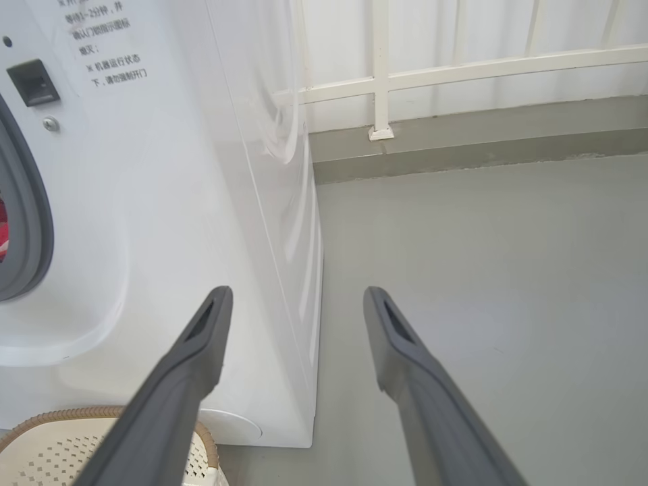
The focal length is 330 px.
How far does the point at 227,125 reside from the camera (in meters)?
0.173

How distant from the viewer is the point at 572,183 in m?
0.798

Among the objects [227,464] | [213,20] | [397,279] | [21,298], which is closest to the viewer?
[213,20]

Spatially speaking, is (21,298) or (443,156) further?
(443,156)

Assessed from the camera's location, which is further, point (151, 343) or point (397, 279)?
point (397, 279)

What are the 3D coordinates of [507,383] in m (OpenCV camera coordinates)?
(0.247, 0.191, 0.470)

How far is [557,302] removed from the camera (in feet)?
1.852

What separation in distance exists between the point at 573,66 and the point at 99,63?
1043mm

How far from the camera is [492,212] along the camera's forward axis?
0.757 metres

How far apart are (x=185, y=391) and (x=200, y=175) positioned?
128mm

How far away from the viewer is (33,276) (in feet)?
0.796

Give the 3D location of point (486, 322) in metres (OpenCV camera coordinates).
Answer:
(0.254, 0.127, 0.549)

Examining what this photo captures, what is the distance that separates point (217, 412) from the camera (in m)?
0.337

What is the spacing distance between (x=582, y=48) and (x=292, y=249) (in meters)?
0.983

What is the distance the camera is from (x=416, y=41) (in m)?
0.847

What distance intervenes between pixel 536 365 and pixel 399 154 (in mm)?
572

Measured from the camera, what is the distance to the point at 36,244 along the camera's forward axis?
22.0cm

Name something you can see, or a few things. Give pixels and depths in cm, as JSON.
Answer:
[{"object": "white railing", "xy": [383, 74], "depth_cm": 83.7}]
